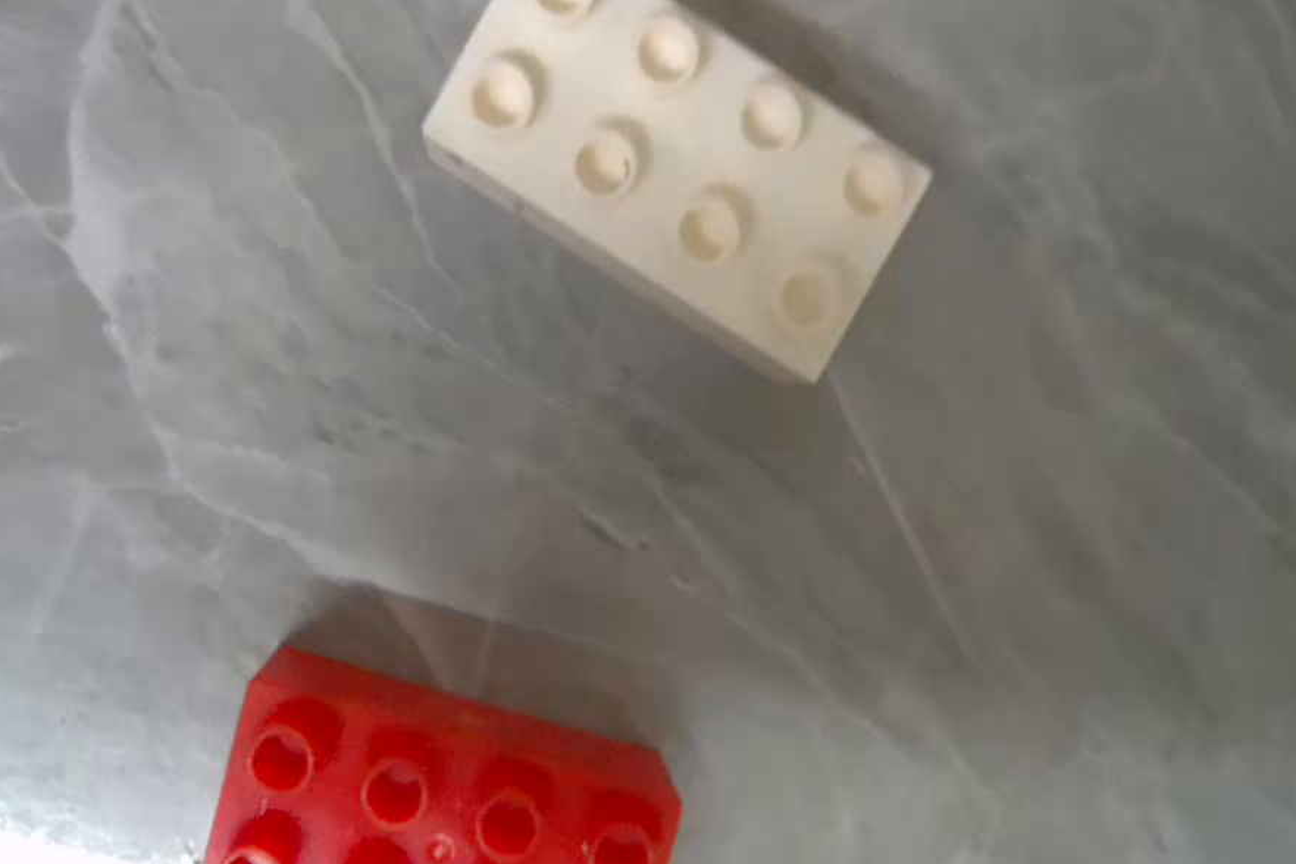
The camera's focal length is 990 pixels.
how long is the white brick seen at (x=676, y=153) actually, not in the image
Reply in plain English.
6.4cm end to end.
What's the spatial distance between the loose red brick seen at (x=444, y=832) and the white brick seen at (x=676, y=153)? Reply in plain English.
9.4cm
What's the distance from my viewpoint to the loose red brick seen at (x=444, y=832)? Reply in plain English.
The loose red brick seen at (x=444, y=832) sits about 14.0cm away.
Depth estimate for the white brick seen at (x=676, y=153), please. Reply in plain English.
Maybe 13.5cm.
